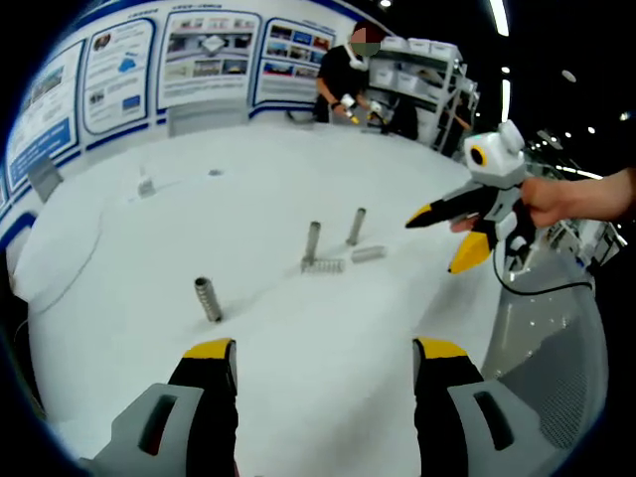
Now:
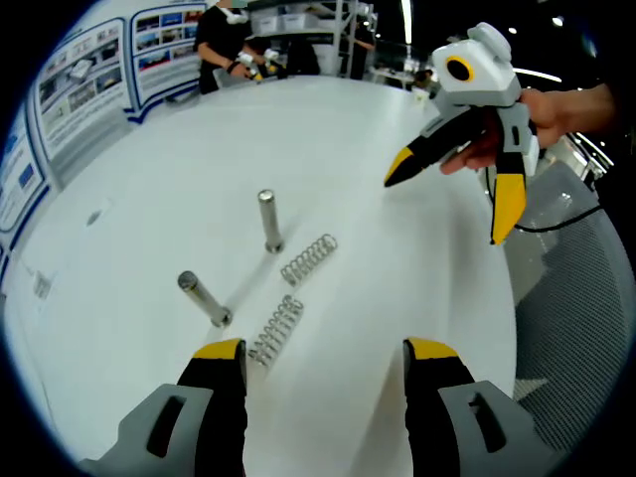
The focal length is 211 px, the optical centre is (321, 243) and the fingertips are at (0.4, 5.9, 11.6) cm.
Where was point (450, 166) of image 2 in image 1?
[458, 227]
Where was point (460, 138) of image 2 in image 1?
[470, 207]
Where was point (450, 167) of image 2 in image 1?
[458, 228]
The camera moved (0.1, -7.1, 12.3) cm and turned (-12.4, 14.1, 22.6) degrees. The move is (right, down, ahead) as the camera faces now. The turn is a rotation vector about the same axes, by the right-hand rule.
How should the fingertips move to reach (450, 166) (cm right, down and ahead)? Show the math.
Match in image 1: (458, 227)
Lens distortion: too large to triangulate
Estimated depth ≈ 18.8 cm
Right of the camera ≈ 14.1 cm
Down from the camera ≈ -8.4 cm
Offset = (right, down, depth) − fingertips = (14.1, -8.4, 18.8) − (0.4, 5.9, 11.6) = (13.7, -14.3, 7.2) cm
Between the fingers? no
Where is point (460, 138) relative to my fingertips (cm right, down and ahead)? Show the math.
Match in image 1: (470, 207)
Lens distortion: too large to triangulate
Estimated depth ≈ 15.9 cm
Right of the camera ≈ 14.0 cm
Down from the camera ≈ -10.5 cm
Offset = (right, down, depth) − fingertips = (14.0, -10.5, 15.9) − (0.4, 5.9, 11.6) = (13.6, -16.4, 4.3) cm
Between the fingers? no
